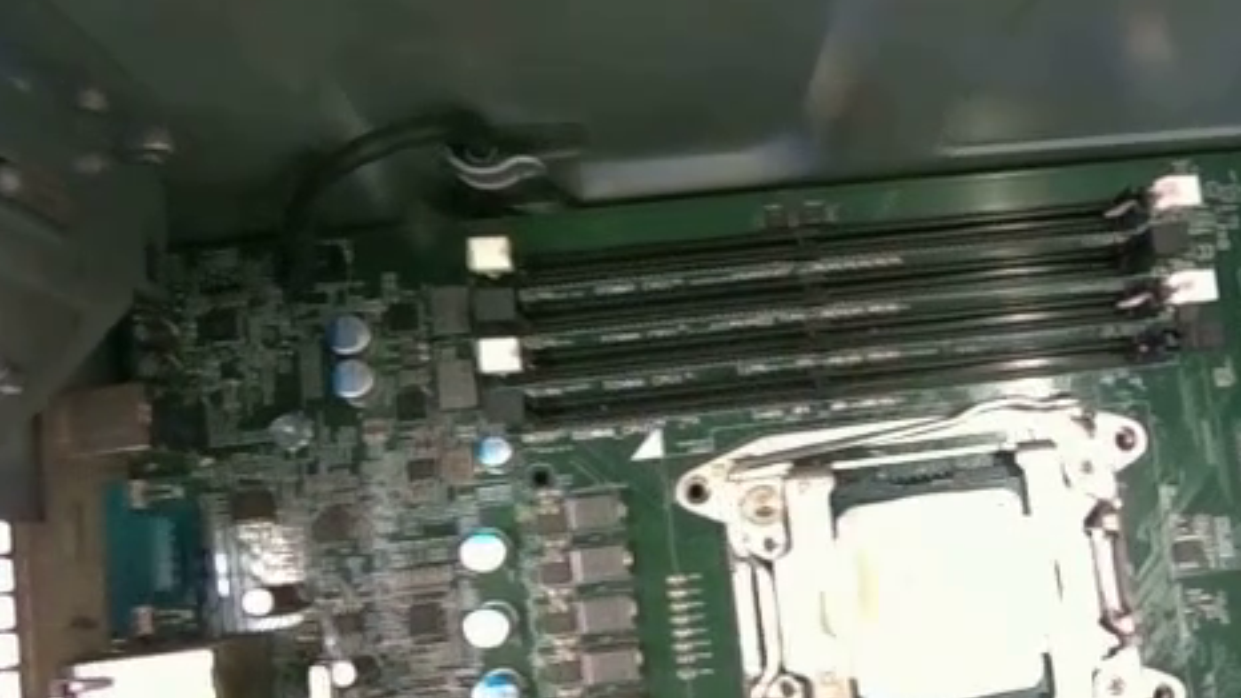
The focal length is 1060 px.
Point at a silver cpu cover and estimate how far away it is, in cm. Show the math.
Pixel: (949, 595)
Edges: (738, 623), (1120, 568)
Size in the image = √((1120 − 738)² + (623 − 568)²) = 386 px
Real size ≈ 8.2 cm
Distance = focal length × real size / size in the image = 1060 × 8.2 / 386 = 22.5 cm
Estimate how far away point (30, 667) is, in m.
0.176
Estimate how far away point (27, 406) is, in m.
0.162
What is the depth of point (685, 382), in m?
0.224
